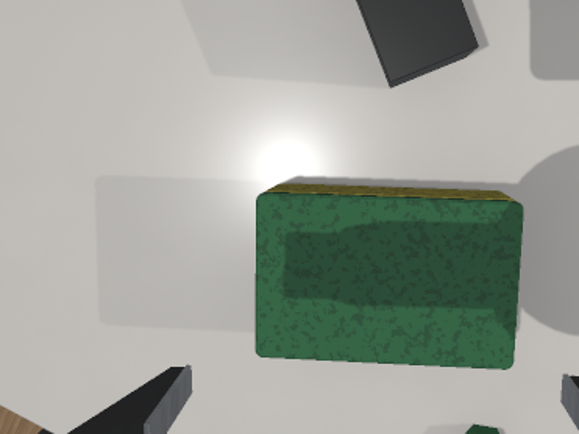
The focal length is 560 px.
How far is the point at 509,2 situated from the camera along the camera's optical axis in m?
0.223

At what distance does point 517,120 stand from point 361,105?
0.068 meters

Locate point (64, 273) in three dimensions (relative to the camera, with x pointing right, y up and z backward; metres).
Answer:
(-0.103, -0.026, -0.279)

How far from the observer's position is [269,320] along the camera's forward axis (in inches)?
8.87

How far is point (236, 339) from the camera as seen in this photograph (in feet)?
0.886

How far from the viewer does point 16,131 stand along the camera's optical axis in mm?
272

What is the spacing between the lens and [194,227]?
0.264 meters

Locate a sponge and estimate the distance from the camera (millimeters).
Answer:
[387,275], 214 millimeters

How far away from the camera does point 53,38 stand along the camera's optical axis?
0.261 m

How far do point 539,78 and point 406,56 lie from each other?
0.225ft

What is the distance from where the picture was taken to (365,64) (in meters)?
0.238

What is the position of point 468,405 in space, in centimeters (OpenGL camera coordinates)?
(8.3, -8.7, -25.6)

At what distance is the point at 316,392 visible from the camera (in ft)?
0.878
